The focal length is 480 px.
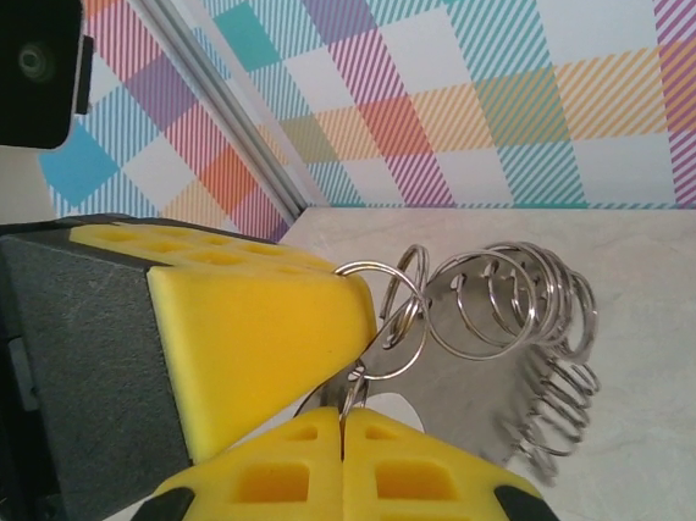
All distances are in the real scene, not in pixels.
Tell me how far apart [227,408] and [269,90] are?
713 millimetres

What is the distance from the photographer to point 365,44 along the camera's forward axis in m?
0.568

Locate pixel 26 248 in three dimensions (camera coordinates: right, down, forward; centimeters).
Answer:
(-5.8, -0.2, 8.4)

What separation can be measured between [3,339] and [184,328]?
47mm

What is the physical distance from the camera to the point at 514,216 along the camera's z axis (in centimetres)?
59.4

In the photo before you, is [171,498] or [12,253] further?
[12,253]

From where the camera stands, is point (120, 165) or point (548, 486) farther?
point (120, 165)

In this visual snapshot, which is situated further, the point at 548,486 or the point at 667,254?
the point at 667,254

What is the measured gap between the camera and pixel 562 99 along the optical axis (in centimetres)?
48.9

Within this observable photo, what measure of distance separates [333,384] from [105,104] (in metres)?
0.706

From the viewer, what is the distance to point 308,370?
0.087 m

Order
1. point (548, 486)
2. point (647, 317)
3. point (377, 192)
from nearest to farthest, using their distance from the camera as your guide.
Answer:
1. point (548, 486)
2. point (647, 317)
3. point (377, 192)

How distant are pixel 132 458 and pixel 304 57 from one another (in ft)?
2.079

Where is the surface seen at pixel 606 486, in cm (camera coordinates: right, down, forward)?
(18.3, 16.1, 34.6)

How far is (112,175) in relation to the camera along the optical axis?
679mm

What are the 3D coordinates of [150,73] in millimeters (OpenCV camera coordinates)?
(-298, -282, 708)

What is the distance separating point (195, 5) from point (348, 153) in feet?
0.994

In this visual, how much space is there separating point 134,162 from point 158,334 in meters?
0.704

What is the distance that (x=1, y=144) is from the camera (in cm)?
10.7

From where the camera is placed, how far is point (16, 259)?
8.5cm

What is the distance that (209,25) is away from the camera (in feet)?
2.250

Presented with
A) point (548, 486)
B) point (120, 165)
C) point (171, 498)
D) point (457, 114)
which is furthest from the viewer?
point (120, 165)

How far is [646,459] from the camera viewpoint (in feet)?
1.136
